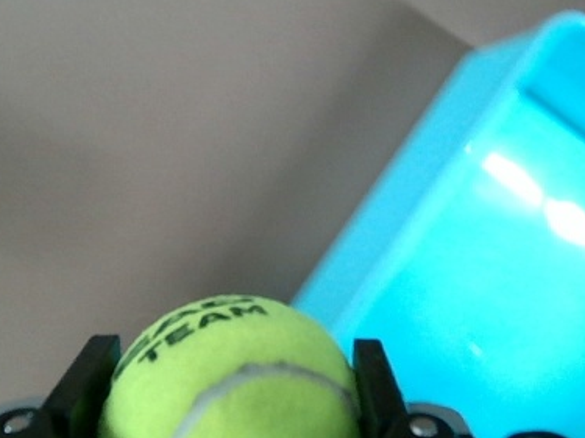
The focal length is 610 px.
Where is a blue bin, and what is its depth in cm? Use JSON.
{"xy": [554, 261], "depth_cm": 37.5}
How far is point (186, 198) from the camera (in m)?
0.345
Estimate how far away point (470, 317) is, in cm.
37.4
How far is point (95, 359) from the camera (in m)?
0.141
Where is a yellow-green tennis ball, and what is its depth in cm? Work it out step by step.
Location: (233, 413)
Edges: (105, 407), (356, 407)
Span in the image = 356 − 105 = 251 px
True span ≈ 5.5 cm
Depth = focal length × true span ÷ span in the image = 610 × 5.5 ÷ 251 = 13.4 cm
